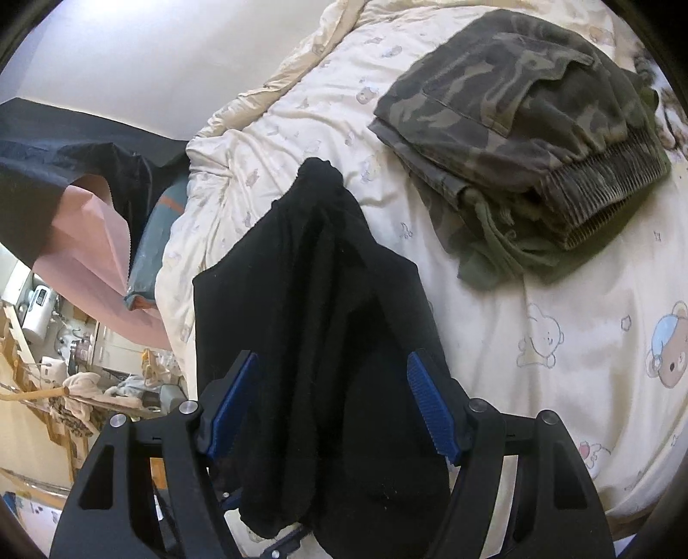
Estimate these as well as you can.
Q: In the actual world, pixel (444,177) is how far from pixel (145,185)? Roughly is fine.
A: 111 cm
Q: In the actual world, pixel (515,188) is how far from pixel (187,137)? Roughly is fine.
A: 171 cm
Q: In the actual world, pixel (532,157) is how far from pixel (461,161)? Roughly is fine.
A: 6 cm
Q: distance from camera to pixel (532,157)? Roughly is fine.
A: 12 cm
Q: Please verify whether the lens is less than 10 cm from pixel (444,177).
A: no
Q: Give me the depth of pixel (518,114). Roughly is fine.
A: 12 cm
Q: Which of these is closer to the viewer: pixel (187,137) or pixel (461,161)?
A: pixel (461,161)
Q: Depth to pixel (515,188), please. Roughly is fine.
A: 13 cm
